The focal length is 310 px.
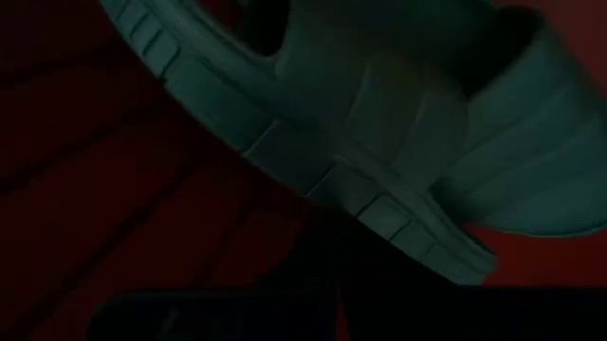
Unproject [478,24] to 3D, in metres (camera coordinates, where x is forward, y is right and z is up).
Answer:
(0.142, 0.081, 0.070)

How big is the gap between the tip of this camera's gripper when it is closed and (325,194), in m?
0.012

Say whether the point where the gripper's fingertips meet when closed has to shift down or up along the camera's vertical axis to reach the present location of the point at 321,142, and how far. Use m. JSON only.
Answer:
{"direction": "up", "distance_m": 0.030}

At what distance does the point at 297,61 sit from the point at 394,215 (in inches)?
2.64

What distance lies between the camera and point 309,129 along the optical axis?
10.5cm

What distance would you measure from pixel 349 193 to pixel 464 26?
0.101 m

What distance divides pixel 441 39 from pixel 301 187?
0.104 m

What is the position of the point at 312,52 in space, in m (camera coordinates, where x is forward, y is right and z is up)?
(0.100, 0.002, 0.039)

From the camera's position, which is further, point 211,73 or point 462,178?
point 462,178

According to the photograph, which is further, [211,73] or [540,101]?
[540,101]

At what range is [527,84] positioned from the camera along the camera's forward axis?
0.132m

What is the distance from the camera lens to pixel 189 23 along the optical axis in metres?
0.089

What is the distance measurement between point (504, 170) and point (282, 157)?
11.9 cm

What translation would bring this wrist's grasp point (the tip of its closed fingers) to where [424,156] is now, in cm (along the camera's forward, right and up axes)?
(1.1, 3.7, 2.6)

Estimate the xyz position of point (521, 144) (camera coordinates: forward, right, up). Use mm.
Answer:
(148, 105, 14)

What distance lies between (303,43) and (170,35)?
0.041 metres

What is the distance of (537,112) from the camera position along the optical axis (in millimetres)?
140

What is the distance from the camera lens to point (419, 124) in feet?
0.384

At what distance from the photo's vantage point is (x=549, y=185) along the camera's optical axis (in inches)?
6.33

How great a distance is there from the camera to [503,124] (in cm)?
14.2

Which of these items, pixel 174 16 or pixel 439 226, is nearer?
pixel 174 16

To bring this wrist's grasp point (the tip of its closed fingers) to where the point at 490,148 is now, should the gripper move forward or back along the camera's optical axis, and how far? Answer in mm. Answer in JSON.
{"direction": "forward", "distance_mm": 38}

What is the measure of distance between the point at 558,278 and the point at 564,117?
17.3 cm

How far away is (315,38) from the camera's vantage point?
10.1cm

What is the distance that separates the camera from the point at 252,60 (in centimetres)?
9.4
